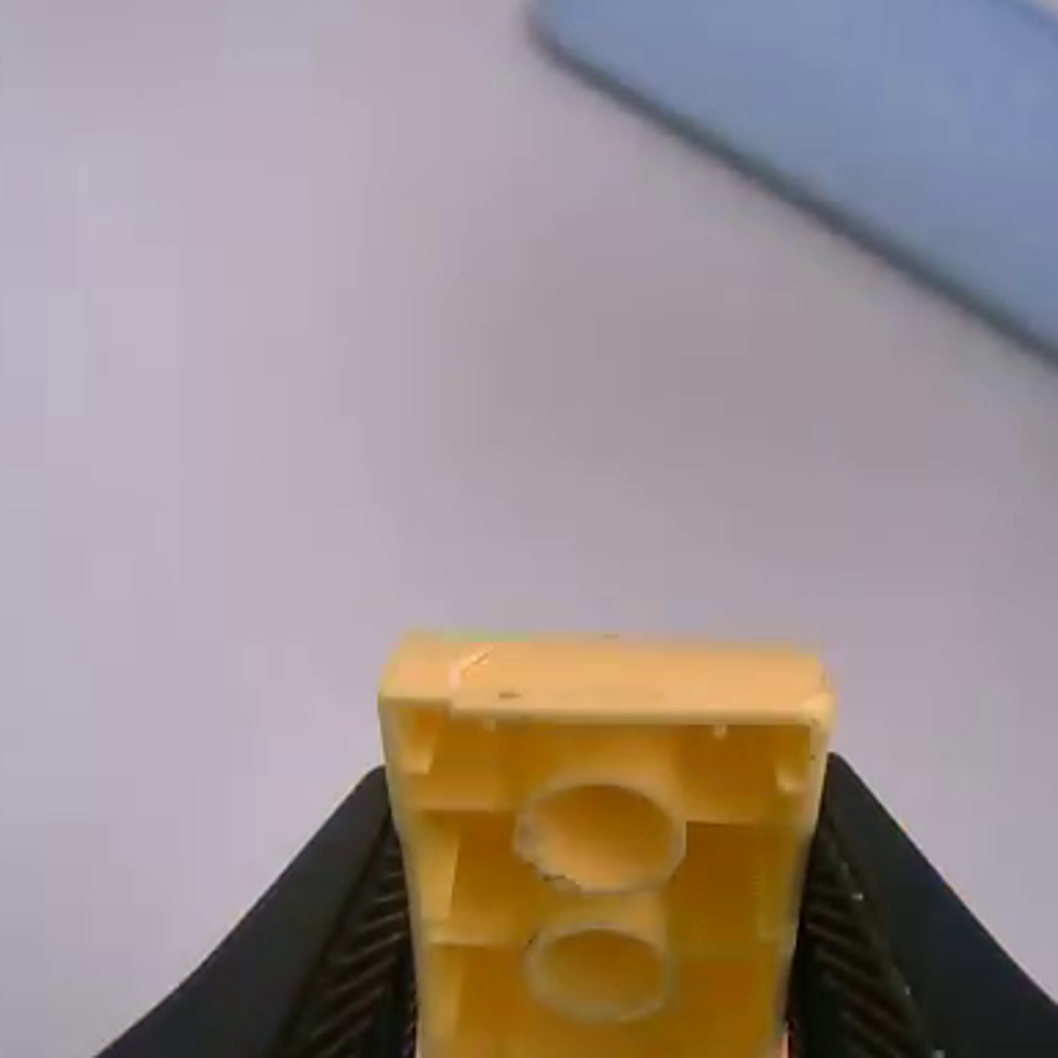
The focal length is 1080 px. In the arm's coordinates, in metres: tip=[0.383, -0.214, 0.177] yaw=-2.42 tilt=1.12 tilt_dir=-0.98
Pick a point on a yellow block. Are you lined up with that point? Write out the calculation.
Yellow block: at (604, 863)
Going straight down, the gripper lands at: (605, 822)
Gap right in the picture ≈ -0.004 m
Gap up in the picture ≈ -0.007 m
Picture right, in the arm's axes = (cos(yaw), sin(yaw)) = (cos(-2.42), sin(-2.42)) = (-0.751, -0.661)
Picture up, in the arm's axes = (-sin(yaw), cos(yaw)) = (0.661, -0.751)
Move = gap right * picture right + gap up * picture up = -0.004 * (-0.751, -0.661) + (-0.007) * (0.661, -0.751) = (-0.002, 0.008) m
Target = tip + move = (0.383, -0.214) + (-0.002, 0.008) = (0.381, -0.206) m
Length of the move = sqrt((-0.002)^2 + 0.008^2) = 0.008 m
Lined up (within 0.02 m)? 0.008 < 0.02, so yes
